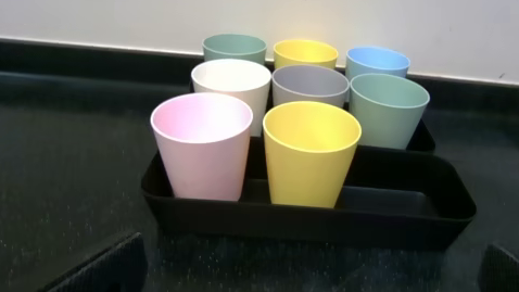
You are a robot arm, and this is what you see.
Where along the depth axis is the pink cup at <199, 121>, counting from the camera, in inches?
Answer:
Roughly 11.6 inches.
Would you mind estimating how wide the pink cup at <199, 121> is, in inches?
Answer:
It's about 2.5 inches across.
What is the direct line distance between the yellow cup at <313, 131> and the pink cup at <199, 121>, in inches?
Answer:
3.8 inches
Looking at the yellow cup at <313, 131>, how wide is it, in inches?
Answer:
About 2.5 inches, judging by the image.
